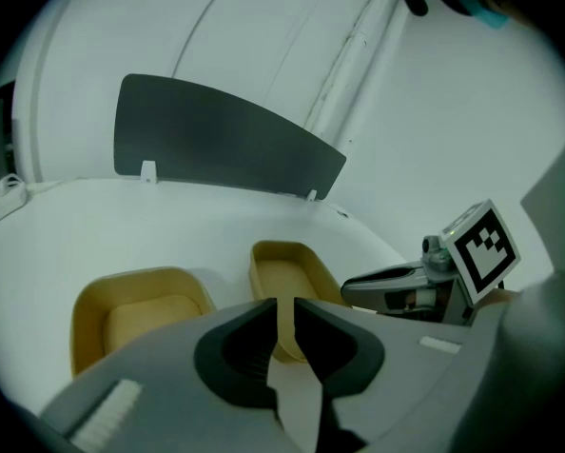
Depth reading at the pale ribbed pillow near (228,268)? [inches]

no pale ribbed pillow visible

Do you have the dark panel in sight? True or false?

true

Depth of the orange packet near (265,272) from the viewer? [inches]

not in the image

